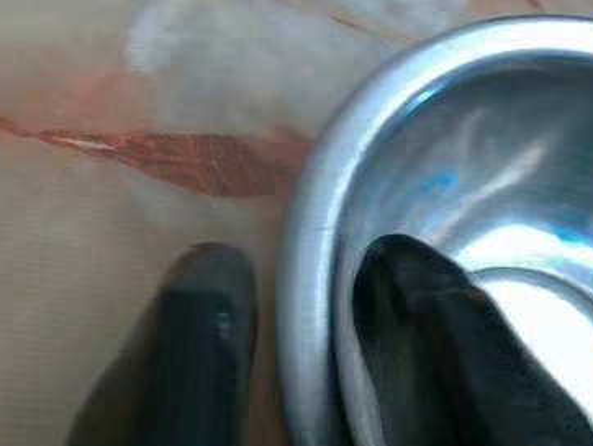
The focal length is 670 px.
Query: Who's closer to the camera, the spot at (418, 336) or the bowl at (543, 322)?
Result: the spot at (418, 336)
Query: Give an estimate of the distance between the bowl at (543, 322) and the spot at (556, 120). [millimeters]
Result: around 42 mm
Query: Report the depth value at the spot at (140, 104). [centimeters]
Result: around 13.8 cm
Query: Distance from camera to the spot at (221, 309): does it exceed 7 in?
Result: nope
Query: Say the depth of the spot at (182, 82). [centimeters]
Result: around 14.4 cm
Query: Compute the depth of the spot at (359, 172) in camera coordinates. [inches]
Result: around 4.3 in
